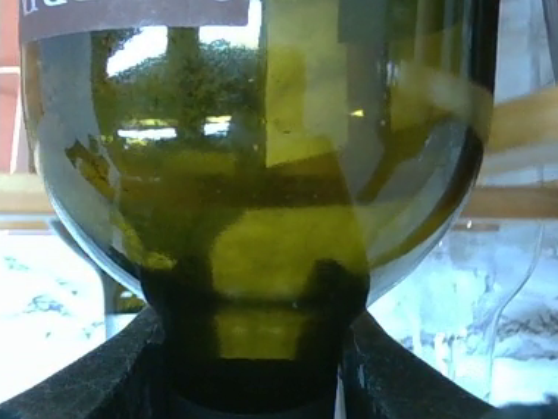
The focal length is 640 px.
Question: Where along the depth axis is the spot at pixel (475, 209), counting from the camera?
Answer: 16.0 centimeters from the camera.

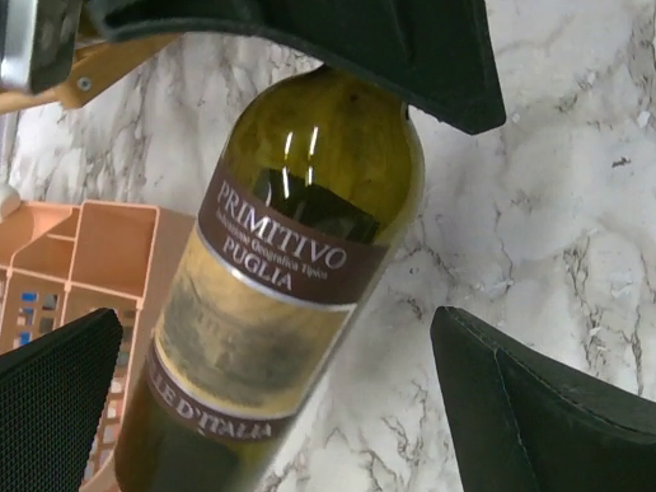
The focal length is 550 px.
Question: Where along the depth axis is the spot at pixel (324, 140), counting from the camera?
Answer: 17.6 centimeters from the camera.

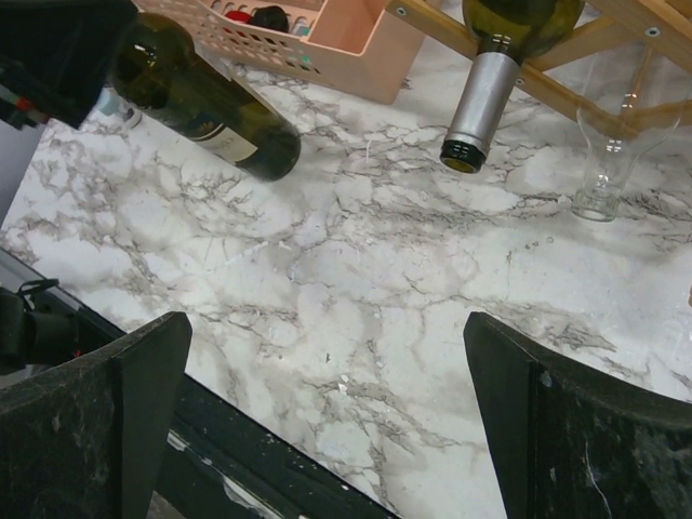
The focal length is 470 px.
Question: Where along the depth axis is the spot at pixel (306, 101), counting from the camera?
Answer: 52.8 centimeters from the camera.

